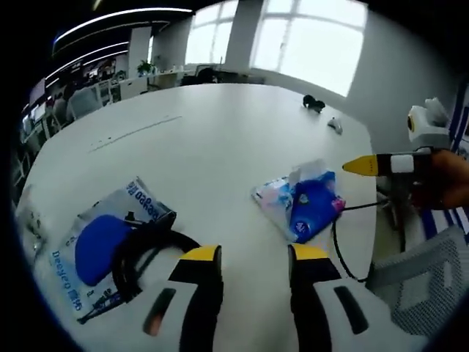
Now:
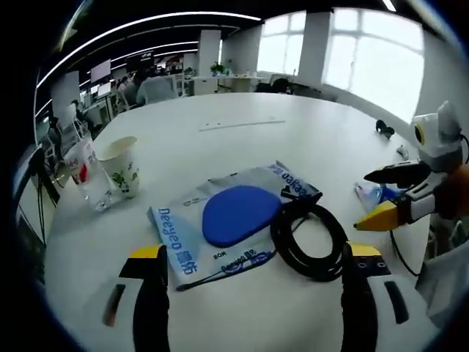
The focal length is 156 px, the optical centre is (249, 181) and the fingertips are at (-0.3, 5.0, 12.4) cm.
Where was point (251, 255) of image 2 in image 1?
[109, 294]
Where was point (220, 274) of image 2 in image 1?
[95, 311]
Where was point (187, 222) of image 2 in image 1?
[70, 262]
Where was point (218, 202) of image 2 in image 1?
[84, 239]
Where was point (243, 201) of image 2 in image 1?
[100, 235]
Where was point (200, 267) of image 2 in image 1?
[83, 304]
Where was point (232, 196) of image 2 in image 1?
[93, 230]
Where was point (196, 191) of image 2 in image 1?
[72, 230]
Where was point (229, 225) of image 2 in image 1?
[91, 263]
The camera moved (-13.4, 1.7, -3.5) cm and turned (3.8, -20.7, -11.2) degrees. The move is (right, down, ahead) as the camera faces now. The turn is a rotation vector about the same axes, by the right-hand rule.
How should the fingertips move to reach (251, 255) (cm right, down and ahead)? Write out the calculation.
In image 1: (109, 294)
Lens distortion: too large to triangulate
Depth by eye ~ 15.3 cm
Right of the camera ~ 0.2 cm
Down from the camera ~ 8.0 cm
Offset = (right, down, depth) - fingertips = (0.2, 8.0, 15.3) - (-0.3, 5.0, 12.4) = (0.5, 3.0, 2.9) cm
If I closed now, would that point be between the fingertips? no
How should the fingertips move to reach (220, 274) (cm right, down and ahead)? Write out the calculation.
In image 1: (95, 311)
Lens distortion: too large to triangulate
Depth by eye ~ 13.5 cm
Right of the camera ~ -2.9 cm
Down from the camera ~ 9.5 cm
Offset = (right, down, depth) - fingertips = (-2.9, 9.5, 13.5) - (-0.3, 5.0, 12.4) = (-2.6, 4.5, 1.1) cm
If I closed now, would that point be between the fingertips? no
